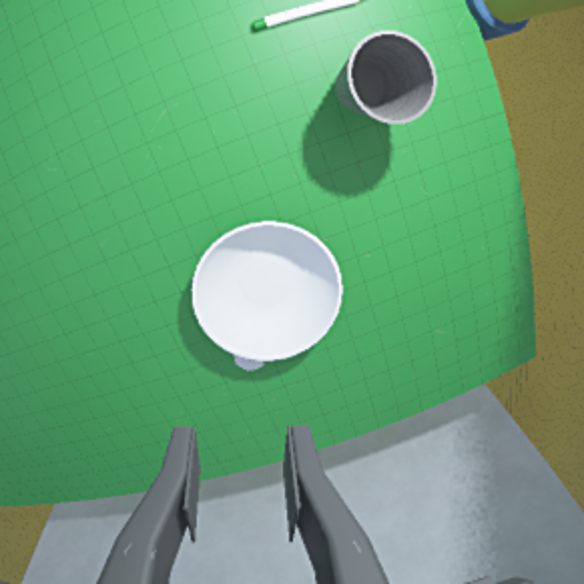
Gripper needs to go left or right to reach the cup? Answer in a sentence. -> For alignment with the cup, the direction of travel is right.
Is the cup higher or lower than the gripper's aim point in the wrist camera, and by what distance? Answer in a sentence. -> In the end effector's frame, the cup's up/down displacement from the approach line is 0.115 metres up.
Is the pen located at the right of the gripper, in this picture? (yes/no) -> Yes
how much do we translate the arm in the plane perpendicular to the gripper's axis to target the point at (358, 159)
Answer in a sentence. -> To center the point at (358, 159) on the tool axis, the gripper moves 0.126 metres to the right and 0.027 metres up.
